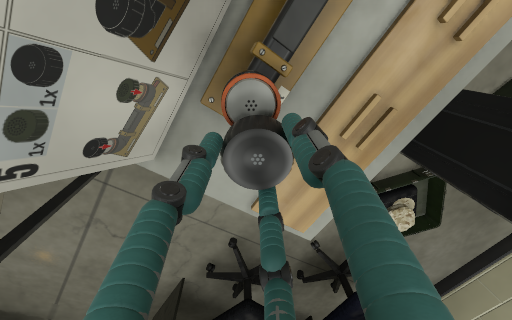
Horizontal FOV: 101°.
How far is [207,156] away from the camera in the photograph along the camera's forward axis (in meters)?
0.138

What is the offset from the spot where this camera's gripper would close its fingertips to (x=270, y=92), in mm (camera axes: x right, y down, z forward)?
(11, -55, 8)

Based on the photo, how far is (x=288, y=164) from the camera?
0.164m

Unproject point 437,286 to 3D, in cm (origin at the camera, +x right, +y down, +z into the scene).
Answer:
(171.4, 119.5, 200.6)

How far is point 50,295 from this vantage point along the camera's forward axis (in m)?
1.662

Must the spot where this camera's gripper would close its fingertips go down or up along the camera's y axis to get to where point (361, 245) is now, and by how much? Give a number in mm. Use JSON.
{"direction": "down", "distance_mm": 23}

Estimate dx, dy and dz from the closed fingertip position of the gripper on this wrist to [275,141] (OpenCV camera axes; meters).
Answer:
(0.013, -0.013, -0.012)

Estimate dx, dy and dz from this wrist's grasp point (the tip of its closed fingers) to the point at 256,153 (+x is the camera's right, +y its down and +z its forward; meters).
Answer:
(-0.001, -0.004, -0.003)

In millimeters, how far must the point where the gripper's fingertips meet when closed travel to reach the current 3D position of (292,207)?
171

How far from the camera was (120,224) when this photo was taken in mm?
1395

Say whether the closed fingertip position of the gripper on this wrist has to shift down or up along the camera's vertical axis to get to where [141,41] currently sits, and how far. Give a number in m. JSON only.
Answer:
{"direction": "up", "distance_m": 0.085}

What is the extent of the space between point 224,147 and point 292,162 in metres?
0.053

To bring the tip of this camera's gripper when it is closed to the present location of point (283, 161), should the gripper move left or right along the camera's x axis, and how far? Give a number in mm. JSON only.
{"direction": "right", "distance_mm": 20}

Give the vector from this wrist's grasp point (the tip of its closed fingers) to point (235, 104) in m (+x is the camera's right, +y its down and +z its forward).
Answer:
(-0.018, -0.045, 0.010)

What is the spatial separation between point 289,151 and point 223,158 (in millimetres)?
50

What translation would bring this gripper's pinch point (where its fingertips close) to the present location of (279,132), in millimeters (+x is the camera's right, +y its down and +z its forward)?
(16, -19, -13)

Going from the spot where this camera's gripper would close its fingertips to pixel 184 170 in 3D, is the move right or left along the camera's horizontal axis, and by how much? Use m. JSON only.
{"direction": "left", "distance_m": 0.041}

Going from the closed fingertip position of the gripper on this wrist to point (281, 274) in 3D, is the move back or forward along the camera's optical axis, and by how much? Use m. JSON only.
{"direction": "back", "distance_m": 0.045}

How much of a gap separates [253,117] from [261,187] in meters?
0.057

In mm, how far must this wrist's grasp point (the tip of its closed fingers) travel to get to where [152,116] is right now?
122
